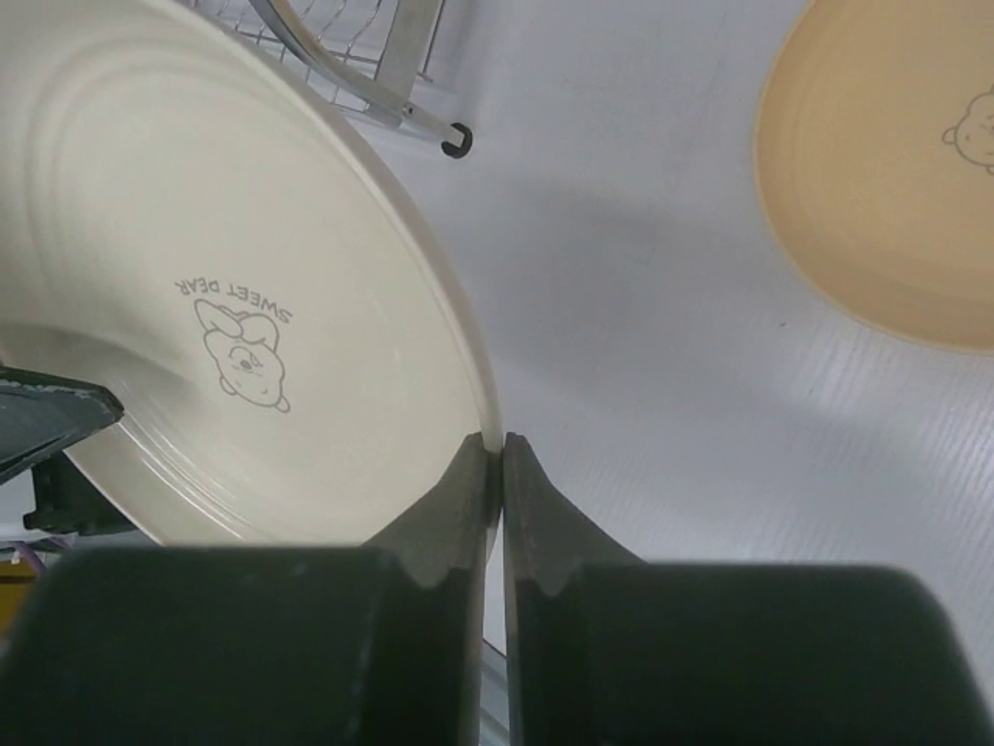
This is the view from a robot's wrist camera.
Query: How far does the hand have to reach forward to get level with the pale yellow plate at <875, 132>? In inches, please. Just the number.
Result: 7.4
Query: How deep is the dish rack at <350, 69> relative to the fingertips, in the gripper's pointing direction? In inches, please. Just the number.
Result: 10.4
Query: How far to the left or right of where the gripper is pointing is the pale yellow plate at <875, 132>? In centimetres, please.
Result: 17.9 right
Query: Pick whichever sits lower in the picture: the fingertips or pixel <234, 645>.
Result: pixel <234, 645>
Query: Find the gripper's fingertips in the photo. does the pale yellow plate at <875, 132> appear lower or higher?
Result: higher
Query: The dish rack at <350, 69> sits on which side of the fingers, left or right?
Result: left
